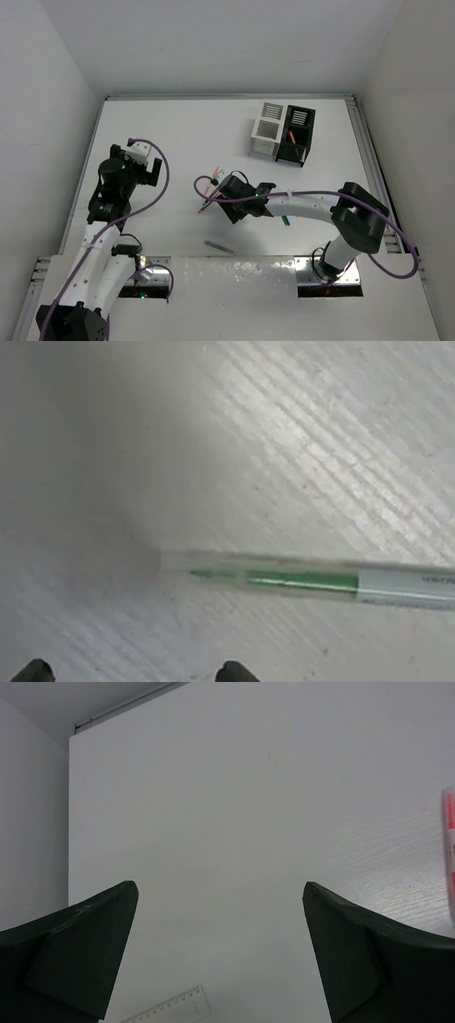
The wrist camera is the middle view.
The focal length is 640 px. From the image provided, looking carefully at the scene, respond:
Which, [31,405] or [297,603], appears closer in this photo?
[31,405]

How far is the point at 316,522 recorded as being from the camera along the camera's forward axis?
0.599 ft

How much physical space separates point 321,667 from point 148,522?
6.8cm

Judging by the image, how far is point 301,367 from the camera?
17.3 cm

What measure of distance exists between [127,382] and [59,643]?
7.8 centimetres

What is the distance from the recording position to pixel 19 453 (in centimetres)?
17.0

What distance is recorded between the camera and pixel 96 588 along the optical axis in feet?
0.591

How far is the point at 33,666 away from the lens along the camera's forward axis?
0.132 metres

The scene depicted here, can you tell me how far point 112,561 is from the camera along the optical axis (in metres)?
0.179

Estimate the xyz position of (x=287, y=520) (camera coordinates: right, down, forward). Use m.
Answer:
(0.016, 0.003, 0.181)

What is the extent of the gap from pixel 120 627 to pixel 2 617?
3.5 centimetres

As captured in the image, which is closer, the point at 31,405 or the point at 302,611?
the point at 31,405

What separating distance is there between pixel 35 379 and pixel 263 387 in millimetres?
60

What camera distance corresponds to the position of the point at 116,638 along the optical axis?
0.184 m

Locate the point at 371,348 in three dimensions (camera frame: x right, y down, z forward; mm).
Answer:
(36, -41, 174)

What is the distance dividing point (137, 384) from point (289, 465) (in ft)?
0.151

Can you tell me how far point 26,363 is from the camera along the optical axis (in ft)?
0.541

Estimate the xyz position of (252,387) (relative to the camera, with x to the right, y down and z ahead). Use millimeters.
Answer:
(6, -32, 173)

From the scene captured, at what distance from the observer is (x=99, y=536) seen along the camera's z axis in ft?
0.581
